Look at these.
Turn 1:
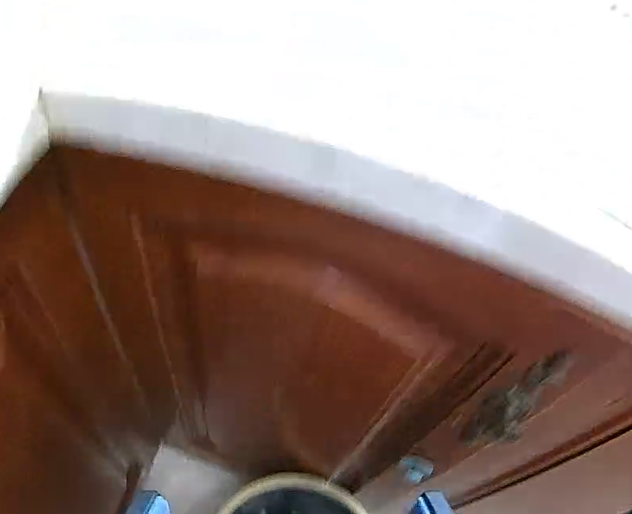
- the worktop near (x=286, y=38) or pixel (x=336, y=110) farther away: worktop near (x=286, y=38)
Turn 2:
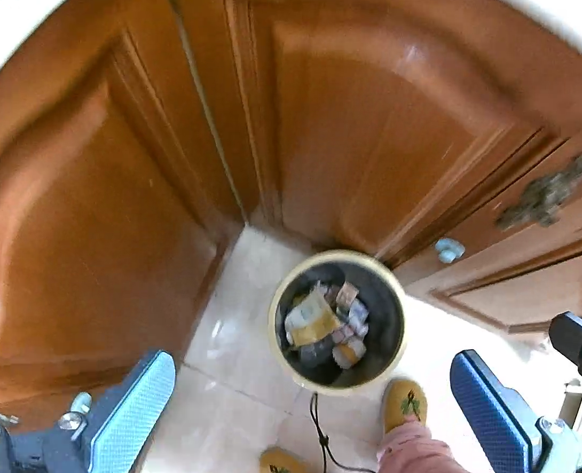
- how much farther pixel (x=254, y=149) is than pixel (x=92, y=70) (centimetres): 23.8
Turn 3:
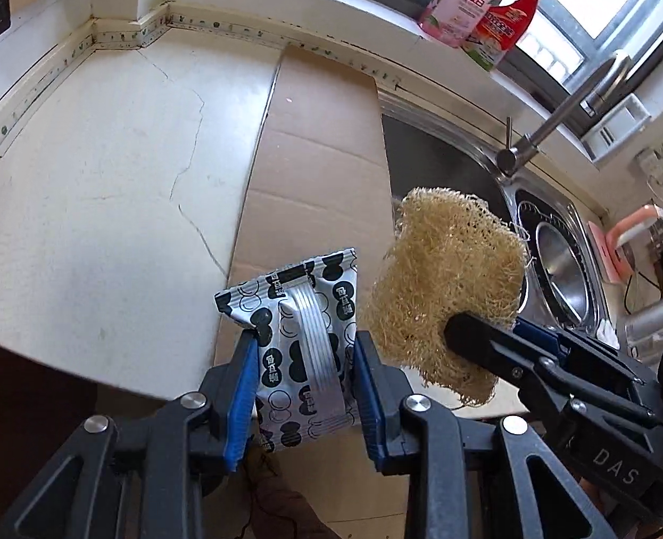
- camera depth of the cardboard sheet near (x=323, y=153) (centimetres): 36.4
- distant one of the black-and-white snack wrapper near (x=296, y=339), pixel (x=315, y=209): pixel (x=315, y=209)
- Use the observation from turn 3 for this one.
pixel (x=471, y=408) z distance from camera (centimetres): 30.6
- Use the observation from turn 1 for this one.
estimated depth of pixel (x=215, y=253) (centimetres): 30.8
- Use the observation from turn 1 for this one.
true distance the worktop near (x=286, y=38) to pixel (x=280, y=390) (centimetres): 31.6
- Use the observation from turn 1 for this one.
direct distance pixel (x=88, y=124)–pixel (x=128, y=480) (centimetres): 60.9
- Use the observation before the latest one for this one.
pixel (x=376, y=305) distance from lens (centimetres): 62.3
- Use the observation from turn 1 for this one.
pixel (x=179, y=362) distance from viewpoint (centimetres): 48.1
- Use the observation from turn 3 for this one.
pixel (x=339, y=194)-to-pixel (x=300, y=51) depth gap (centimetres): 11.5
